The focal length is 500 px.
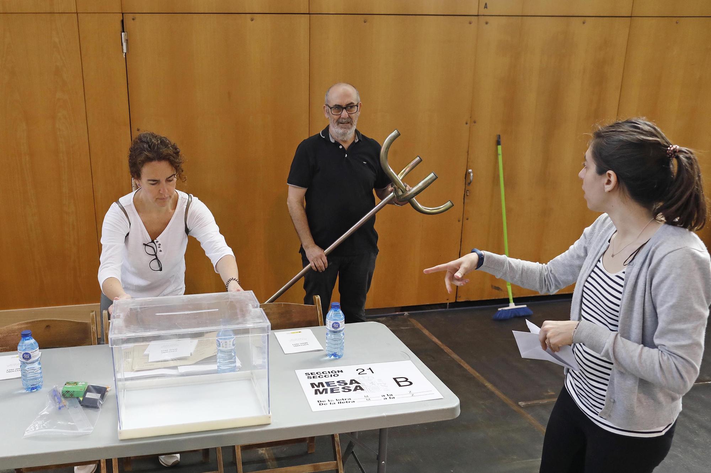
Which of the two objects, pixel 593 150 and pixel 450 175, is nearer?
pixel 593 150

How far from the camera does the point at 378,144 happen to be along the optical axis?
3133 millimetres

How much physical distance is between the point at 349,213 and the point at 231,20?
5.13 feet

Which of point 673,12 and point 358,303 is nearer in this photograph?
point 358,303

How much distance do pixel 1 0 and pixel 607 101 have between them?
4337mm

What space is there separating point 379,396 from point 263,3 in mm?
2804

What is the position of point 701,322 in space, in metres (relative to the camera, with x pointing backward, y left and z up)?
(-1.23, -0.85, -0.21)

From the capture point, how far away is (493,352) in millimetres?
3574

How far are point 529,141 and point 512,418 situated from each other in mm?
2279

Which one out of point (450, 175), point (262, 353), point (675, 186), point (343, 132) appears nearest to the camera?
point (675, 186)

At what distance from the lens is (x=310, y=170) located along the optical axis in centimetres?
297

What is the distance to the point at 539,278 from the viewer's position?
179 cm

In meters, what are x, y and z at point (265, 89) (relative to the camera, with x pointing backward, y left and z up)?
(-3.51, 0.63, 1.02)

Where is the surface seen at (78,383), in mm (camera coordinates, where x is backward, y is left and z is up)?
(-1591, 876, -465)

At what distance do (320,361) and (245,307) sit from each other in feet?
1.23

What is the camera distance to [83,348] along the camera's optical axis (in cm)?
193

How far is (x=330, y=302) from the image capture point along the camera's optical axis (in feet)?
11.0

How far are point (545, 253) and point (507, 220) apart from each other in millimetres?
485

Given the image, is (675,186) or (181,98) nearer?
(675,186)

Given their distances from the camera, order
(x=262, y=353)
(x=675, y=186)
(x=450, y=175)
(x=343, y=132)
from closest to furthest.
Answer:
(x=675, y=186), (x=262, y=353), (x=343, y=132), (x=450, y=175)

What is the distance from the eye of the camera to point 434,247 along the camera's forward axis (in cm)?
412

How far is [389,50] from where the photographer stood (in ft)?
12.0

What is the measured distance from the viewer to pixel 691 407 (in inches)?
115
